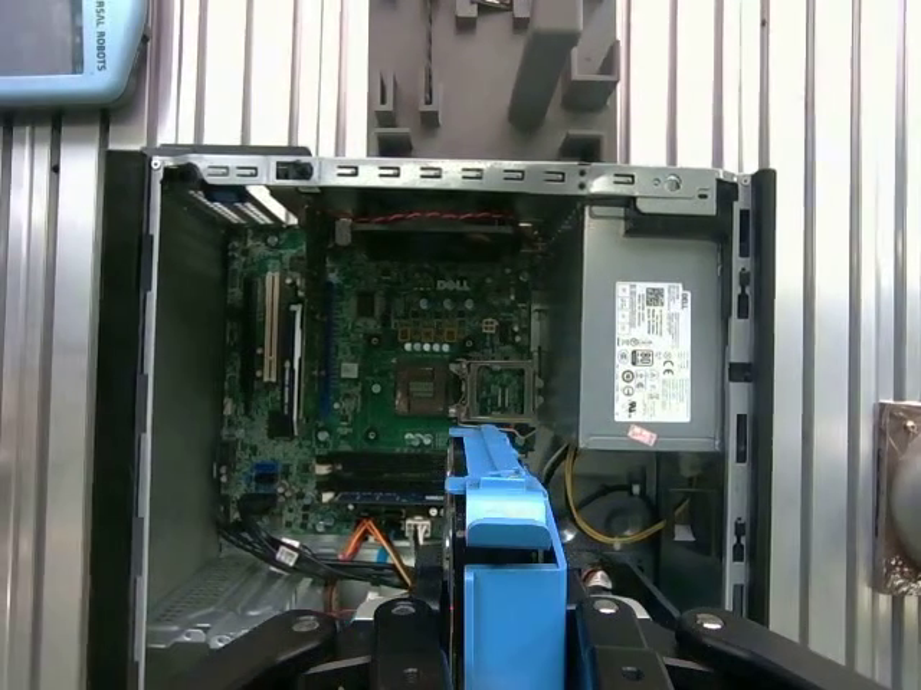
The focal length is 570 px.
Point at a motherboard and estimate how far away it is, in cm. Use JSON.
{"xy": [363, 352], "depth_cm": 45.5}
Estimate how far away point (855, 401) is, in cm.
47.9
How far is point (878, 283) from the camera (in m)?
0.48
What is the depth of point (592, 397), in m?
0.32
